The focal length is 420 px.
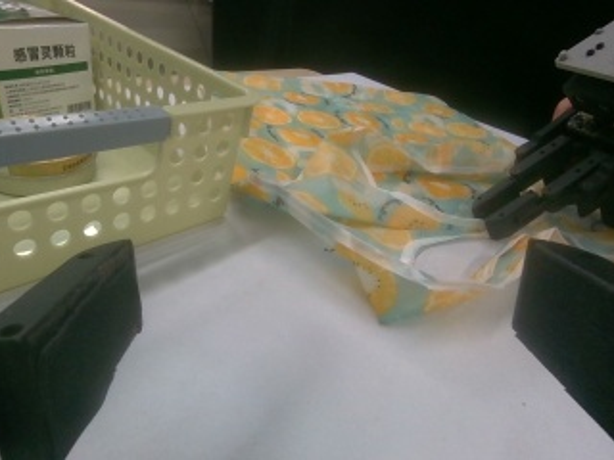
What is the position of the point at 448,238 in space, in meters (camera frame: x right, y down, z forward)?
(0.100, 0.006, 0.303)

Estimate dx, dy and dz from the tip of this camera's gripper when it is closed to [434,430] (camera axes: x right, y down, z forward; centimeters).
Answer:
(5.0, 7.6, 6.3)

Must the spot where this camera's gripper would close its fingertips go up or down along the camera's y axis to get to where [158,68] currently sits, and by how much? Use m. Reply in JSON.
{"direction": "up", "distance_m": 0.120}

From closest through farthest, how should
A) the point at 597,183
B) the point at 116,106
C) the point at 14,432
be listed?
the point at 14,432 < the point at 597,183 < the point at 116,106

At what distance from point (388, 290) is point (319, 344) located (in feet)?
0.16

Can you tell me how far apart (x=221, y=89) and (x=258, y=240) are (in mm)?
94

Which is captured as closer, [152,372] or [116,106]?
[152,372]

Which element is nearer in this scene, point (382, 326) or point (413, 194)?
point (382, 326)

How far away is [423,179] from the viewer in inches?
15.00

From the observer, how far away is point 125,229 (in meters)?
0.21

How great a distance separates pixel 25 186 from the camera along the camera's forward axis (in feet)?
0.78

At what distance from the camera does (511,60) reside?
0.76 m

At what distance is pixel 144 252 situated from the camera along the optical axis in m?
0.23

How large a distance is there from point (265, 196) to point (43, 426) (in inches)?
8.54

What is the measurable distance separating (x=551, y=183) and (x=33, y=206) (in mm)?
321

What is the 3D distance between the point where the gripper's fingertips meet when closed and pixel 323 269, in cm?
13.7

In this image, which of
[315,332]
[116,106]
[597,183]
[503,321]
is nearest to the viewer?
[315,332]

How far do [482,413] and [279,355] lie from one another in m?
0.09

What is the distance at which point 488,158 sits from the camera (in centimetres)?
42.7

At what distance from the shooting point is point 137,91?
12.09 inches

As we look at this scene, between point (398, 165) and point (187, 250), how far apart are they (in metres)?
0.22

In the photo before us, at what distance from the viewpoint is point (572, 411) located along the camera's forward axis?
20.2cm

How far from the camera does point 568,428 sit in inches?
7.59

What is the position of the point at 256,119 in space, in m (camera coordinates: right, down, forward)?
(-0.050, -0.108, 0.407)

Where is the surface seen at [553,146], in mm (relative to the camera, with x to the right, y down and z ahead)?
(180, -61, 314)

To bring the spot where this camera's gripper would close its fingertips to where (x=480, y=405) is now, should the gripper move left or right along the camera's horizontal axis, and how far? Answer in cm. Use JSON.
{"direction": "right", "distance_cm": 7.5}
